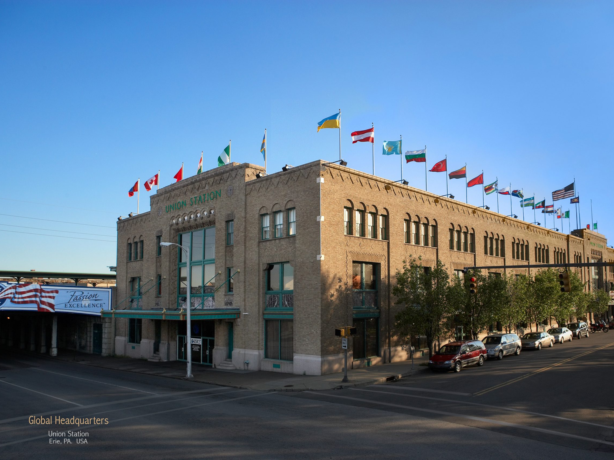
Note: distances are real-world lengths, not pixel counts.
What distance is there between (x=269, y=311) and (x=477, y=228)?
81.9 feet

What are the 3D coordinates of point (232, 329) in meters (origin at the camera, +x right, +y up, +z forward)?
(-5.39, -7.23, 35.21)

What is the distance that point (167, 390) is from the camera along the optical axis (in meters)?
25.7

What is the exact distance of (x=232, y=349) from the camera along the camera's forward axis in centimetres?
3537

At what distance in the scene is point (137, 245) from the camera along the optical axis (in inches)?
1887

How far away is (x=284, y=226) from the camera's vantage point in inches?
1288

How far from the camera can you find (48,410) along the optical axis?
20387 mm

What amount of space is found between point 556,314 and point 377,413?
4222cm

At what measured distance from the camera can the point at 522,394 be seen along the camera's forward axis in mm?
21633

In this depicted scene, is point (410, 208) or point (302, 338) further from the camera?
point (410, 208)

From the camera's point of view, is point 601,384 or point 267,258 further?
point 267,258

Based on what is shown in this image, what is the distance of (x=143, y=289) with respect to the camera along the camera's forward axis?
45.1 meters

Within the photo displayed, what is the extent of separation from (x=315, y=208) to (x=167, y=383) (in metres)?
13.8

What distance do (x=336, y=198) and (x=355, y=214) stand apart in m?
2.38

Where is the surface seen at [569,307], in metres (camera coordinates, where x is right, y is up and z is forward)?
(29.16, -8.63, 53.51)

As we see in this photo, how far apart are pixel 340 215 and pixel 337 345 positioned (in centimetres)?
840

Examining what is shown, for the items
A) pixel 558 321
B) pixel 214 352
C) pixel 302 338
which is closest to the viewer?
pixel 302 338

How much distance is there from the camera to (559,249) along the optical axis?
66.4 meters

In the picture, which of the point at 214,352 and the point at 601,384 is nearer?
the point at 601,384

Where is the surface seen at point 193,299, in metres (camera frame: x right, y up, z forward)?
(-9.28, -5.65, 39.38)

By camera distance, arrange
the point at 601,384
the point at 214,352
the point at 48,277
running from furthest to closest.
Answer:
the point at 48,277
the point at 214,352
the point at 601,384

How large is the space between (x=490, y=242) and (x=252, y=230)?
27471 mm

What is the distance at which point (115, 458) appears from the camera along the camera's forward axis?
13.2 metres
